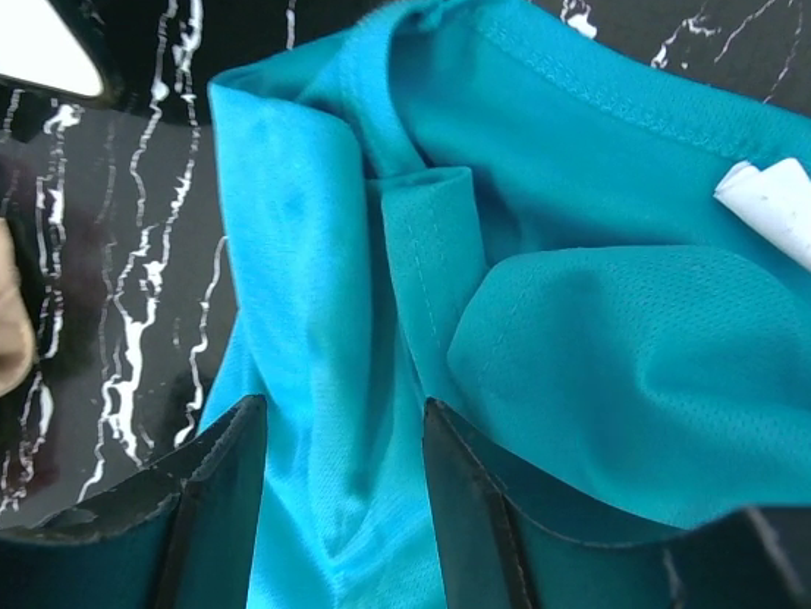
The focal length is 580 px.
### does the gripper's pointing line pass within 20 millimetres of the cloth seen at 474,216
True or false?
False.

### Is the white tag less than 45 millimetres from where the fingers end? True or false?
False.

### If the gripper moves 50 millimetres in the direction it points, is it still short of the cloth seen at 474,216, or not? True or false?
False.

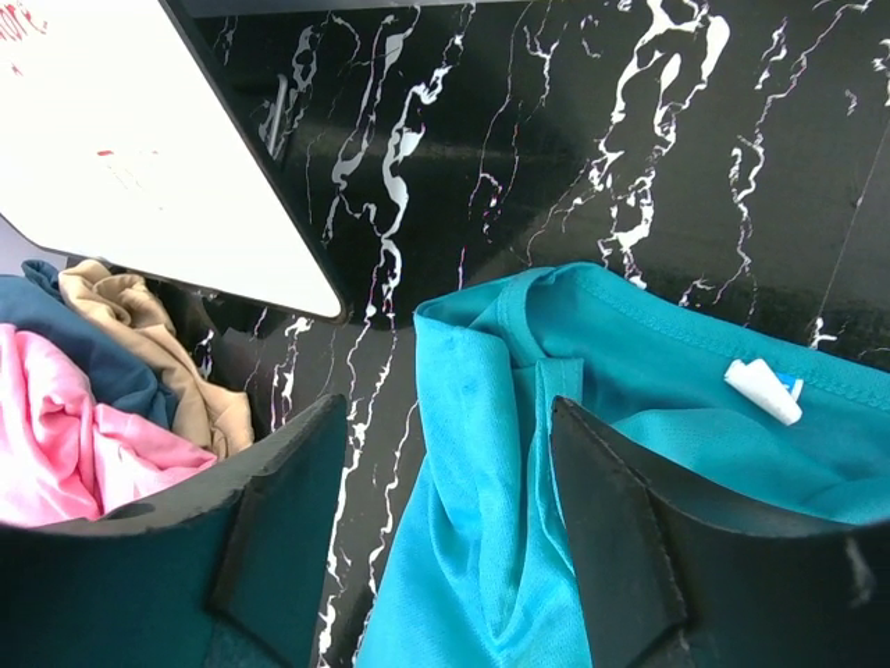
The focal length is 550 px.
### Is the teal t-shirt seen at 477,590 less than 100 millimetres from where the fingers end? True or false?
False.

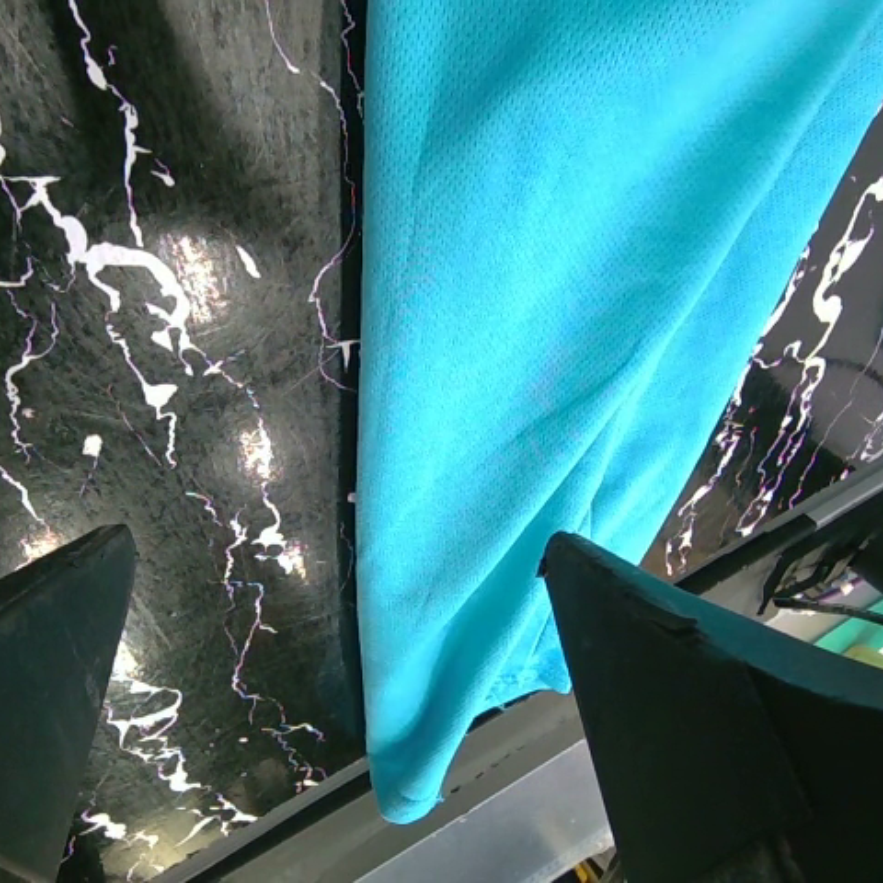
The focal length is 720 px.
### Is the cloth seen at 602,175 less than 170 millimetres from where the fingers end? True or false?
True.

